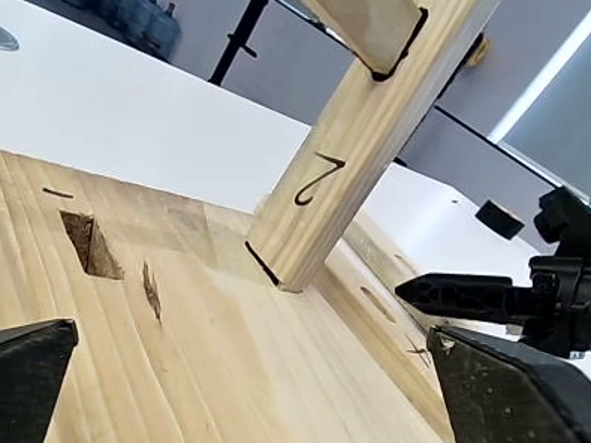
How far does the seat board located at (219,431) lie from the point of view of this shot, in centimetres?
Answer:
11.3 cm
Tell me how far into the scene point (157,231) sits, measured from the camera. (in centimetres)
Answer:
18.1 cm
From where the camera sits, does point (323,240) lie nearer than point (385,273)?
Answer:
Yes
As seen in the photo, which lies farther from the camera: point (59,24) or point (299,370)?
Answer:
Point (59,24)
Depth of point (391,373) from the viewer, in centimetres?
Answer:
22.9 cm
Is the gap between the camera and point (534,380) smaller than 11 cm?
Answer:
Yes
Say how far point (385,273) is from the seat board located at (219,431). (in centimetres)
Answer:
24.1 cm
